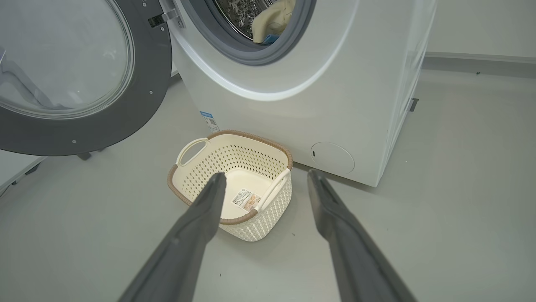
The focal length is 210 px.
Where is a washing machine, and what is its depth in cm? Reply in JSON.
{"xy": [335, 84], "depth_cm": 37.3}
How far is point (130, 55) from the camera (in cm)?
45.8
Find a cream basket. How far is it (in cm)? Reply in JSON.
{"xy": [274, 201], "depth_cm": 45.2}
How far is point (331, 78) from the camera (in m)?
0.37
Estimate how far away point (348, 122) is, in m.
0.42
